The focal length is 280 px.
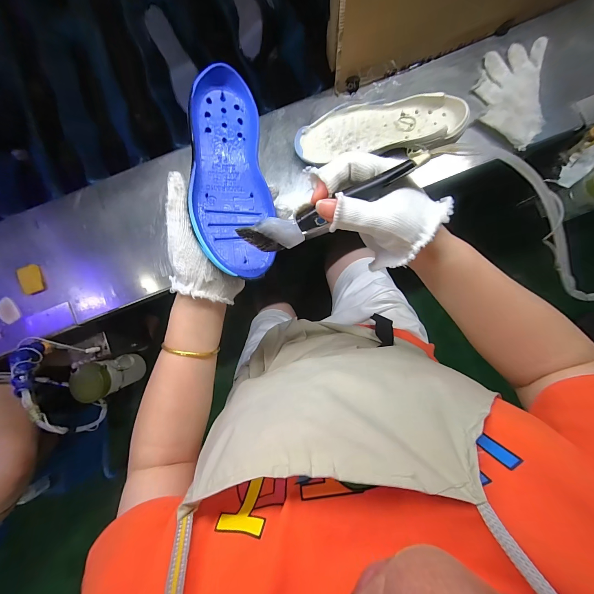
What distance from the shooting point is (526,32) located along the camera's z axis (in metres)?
0.509

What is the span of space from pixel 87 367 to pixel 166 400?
391 mm

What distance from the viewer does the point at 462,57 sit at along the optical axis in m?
0.525

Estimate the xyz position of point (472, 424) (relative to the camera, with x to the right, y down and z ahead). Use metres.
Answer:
(0.120, 0.087, 0.192)

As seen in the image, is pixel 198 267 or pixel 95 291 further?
pixel 95 291

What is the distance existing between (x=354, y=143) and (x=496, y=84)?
0.272 m

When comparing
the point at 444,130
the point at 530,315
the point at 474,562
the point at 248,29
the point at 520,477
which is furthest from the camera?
the point at 248,29

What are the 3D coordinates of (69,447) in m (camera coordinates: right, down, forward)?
(-0.752, 0.497, 0.932)

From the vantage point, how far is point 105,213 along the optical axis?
0.538m

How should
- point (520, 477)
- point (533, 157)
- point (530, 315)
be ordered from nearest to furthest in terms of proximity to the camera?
1. point (520, 477)
2. point (530, 315)
3. point (533, 157)

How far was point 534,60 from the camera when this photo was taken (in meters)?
0.491

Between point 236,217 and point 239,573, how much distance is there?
0.280 meters

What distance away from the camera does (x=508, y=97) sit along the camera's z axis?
489 millimetres

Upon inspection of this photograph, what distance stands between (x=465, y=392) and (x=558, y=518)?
87 millimetres

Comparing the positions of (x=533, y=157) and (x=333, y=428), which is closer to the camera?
(x=333, y=428)

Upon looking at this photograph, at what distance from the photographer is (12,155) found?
610mm

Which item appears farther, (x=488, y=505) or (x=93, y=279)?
(x=93, y=279)

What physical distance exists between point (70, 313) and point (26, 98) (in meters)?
0.494

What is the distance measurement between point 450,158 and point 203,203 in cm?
44.8

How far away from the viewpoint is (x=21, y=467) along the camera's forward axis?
0.547m

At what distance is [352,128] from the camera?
49.9cm

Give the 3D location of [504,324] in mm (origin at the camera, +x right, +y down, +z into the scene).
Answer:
(213, 28, 288)

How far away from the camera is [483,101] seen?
49.6 centimetres
